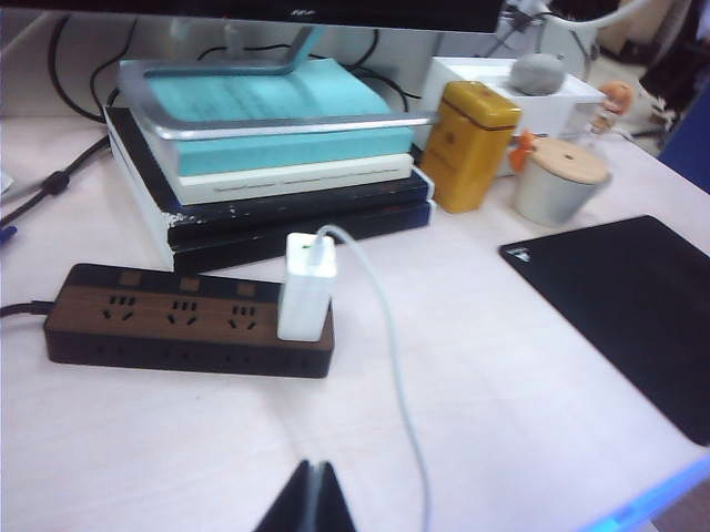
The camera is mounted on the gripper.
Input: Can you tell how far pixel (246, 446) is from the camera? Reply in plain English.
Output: Pixel (246, 446) sits about 332mm away.
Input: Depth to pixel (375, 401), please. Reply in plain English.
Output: Roughly 378mm from the viewpoint.
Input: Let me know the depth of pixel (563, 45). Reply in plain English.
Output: Estimated at 760mm.
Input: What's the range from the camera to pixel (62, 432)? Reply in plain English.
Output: Depth: 313mm.
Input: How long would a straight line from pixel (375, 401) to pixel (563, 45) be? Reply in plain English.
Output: Approximately 646mm.
